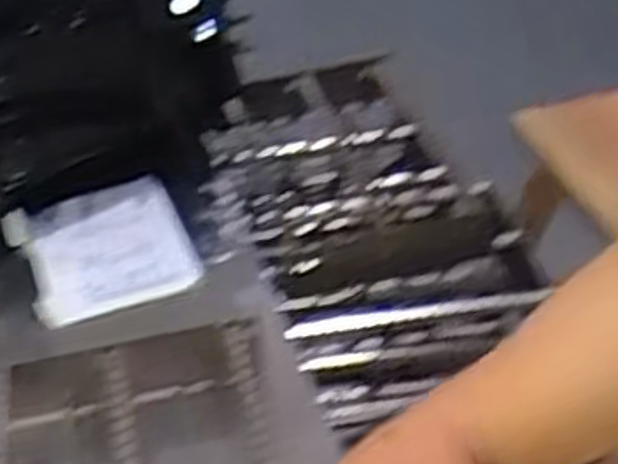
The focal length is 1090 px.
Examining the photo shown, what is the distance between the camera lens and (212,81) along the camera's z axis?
1044 millimetres

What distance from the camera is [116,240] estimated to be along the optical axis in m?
0.941

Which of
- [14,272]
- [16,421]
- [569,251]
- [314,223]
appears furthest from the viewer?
[569,251]

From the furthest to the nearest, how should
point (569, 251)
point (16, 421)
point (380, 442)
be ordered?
point (569, 251), point (16, 421), point (380, 442)

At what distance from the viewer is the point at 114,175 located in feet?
3.267

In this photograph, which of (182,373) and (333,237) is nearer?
(182,373)

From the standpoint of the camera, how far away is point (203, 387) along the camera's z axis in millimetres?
806

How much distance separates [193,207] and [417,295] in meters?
0.233

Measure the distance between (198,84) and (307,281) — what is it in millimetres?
214

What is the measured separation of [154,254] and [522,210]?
0.642 meters

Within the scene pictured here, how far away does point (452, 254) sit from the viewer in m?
1.059

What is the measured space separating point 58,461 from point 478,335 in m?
0.453

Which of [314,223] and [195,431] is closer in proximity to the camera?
[195,431]

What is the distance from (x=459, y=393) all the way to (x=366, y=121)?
0.897 meters

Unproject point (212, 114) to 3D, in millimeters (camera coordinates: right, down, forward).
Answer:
(-93, -114, 1057)

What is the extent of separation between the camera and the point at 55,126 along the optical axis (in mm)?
940

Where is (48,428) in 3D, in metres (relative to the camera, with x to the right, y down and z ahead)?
(-0.194, 0.146, 0.793)

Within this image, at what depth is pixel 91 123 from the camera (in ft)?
3.122

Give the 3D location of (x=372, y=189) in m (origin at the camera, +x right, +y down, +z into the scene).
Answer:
(0.065, -0.043, 1.140)

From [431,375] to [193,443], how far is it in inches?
12.01

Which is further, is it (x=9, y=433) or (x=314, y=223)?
(x=314, y=223)

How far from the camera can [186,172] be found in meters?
1.027

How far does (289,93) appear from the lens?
1222mm
